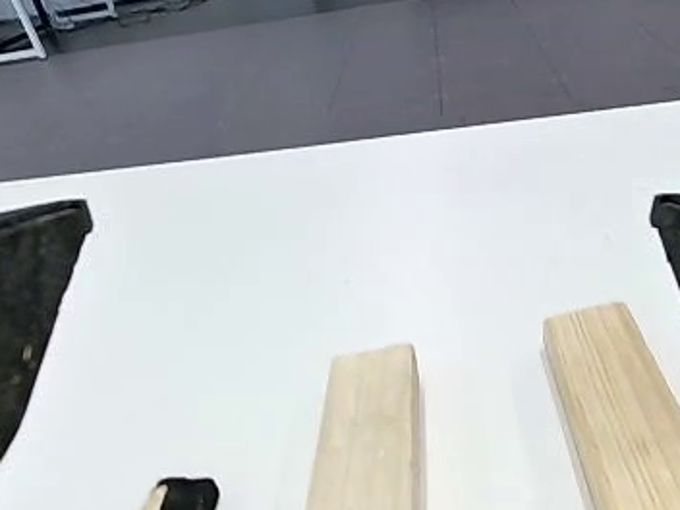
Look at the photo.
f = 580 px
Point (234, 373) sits 31.4 cm from the camera.
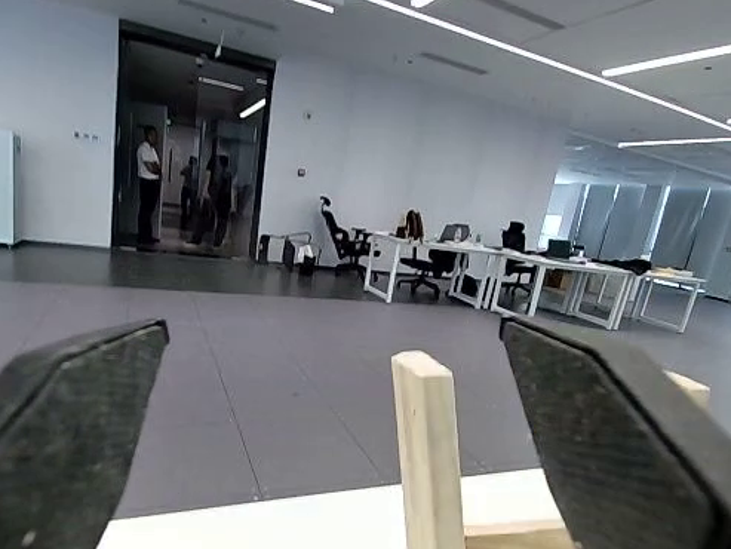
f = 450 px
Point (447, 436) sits 21.2 cm from the camera.
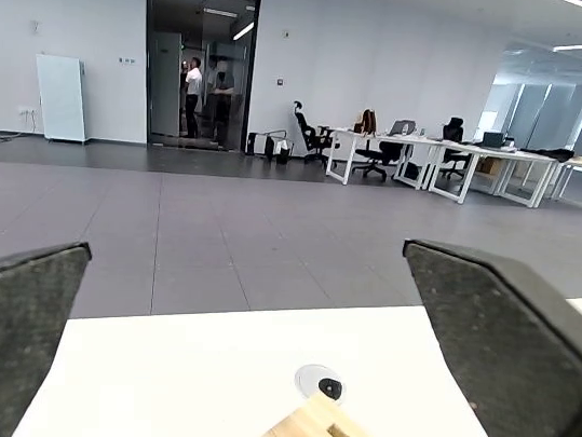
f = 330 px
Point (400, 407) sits 36.5 cm from the camera.
